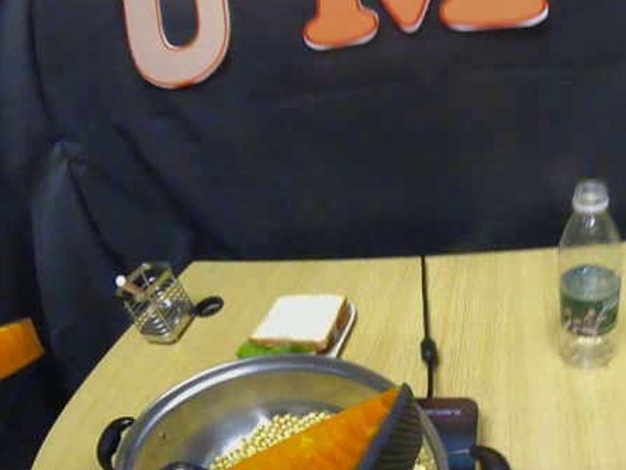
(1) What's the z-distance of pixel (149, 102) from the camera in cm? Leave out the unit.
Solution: 78.4
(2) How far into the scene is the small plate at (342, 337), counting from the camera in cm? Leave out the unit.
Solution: 53.5
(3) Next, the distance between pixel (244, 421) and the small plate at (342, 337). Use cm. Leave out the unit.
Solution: 19.7
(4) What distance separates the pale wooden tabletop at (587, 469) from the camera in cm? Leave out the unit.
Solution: 27.8
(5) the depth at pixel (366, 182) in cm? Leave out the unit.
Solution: 70.0
